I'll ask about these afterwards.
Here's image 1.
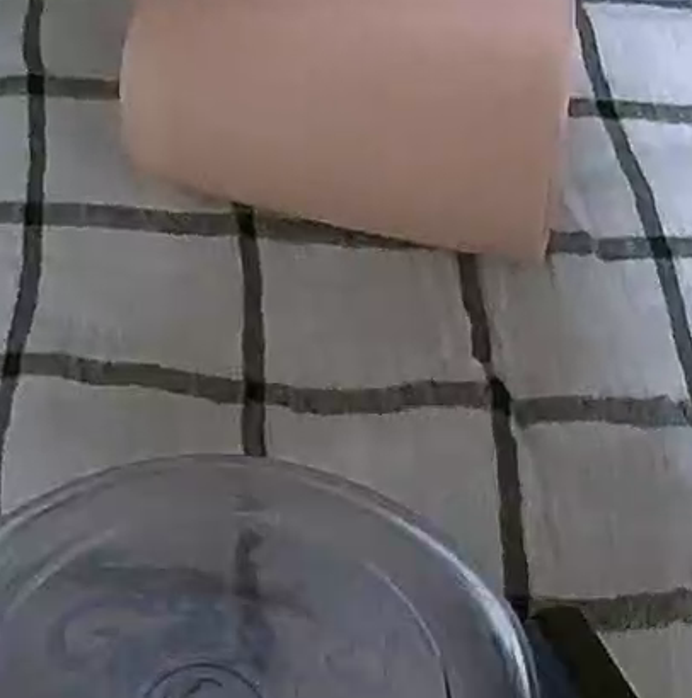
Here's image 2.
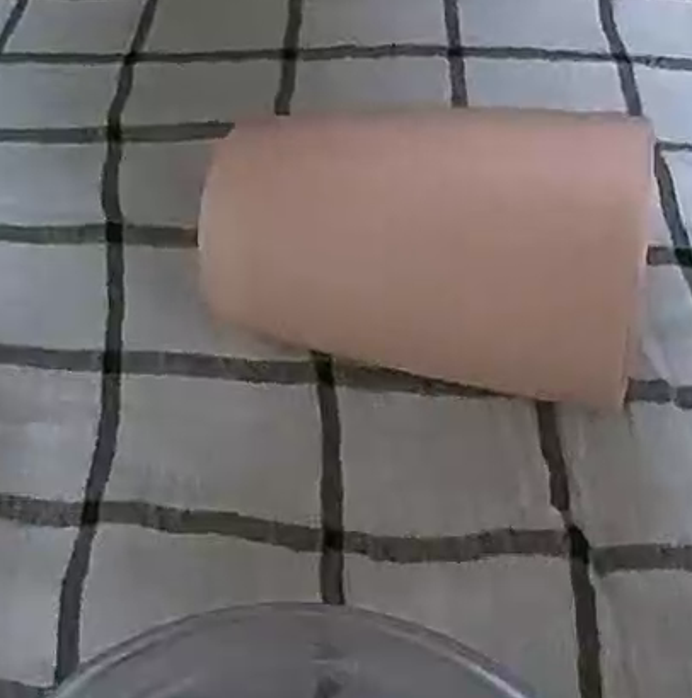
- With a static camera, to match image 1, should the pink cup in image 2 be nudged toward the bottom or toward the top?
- toward the top
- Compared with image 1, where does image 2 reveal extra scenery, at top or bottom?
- top
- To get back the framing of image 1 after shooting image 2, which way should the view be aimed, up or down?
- down
